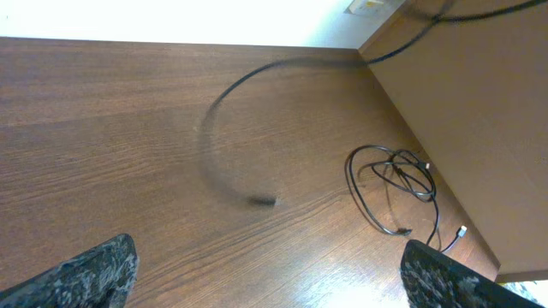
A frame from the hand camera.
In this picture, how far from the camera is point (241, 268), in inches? about 16.1in
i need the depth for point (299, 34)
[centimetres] about 72.8cm
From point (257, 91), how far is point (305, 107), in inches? about 5.1in
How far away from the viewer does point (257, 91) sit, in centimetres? about 60.6cm
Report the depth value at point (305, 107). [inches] about 26.2in
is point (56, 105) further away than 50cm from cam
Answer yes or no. no
